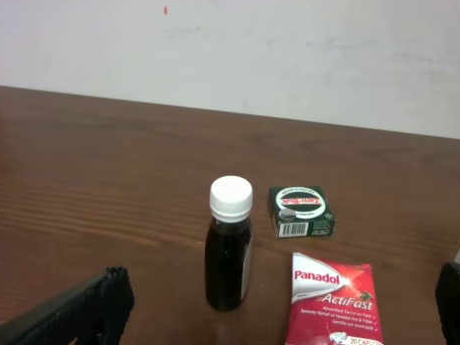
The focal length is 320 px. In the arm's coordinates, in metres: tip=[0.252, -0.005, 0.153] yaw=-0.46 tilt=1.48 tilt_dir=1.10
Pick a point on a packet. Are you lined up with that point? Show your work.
Packet: pixel (335, 319)
Spot straight below the gripper: below the picture
Error right in the picture ~ 0.061 m
Error up in the picture ~ 0.078 m
Picture right, in the arm's axes = (cos(yaw), sin(yaw)) = (cos(-0.46), sin(-0.46)) = (0.896, -0.444)
Picture up, in the arm's axes = (-sin(yaw), cos(yaw)) = (0.444, 0.896)
Move = error right * picture right + error up * picture up = 0.061 * (0.896, -0.444) + 0.078 * (0.444, 0.896) = (0.089, 0.043) m
Goal = tip + move = (0.252, -0.005) + (0.089, 0.043) = (0.341, 0.038) m
Distance to move = sqrt(0.089**2 + 0.043**2) = 0.099 m
Lined up (within 0.02 m)? 0.099 >= 0.02, so no
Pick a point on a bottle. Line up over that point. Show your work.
Bottle: pixel (229, 240)
Spot straight below the gripper: below the picture
Error right in the picture ~ -0.022 m
Error up in the picture ~ 0.104 m
Picture right, in the arm's axes = (cos(yaw), sin(yaw)) = (cos(-0.46), sin(-0.46)) = (0.896, -0.444)
Picture up, in the arm's axes = (-sin(yaw), cos(yaw)) = (0.444, 0.896)
Move = error right * picture right + error up * picture up = -0.022 * (0.896, -0.444) + 0.104 * (0.444, 0.896) = (0.026, 0.103) m
Goal = tip + move = (0.252, -0.005) + (0.026, 0.103) = (0.278, 0.098) m
Distance to move = sqrt(0.026**2 + 0.103**2) = 0.106 m
Already lined up (within 0.02 m)? 0.106 >= 0.02, so no
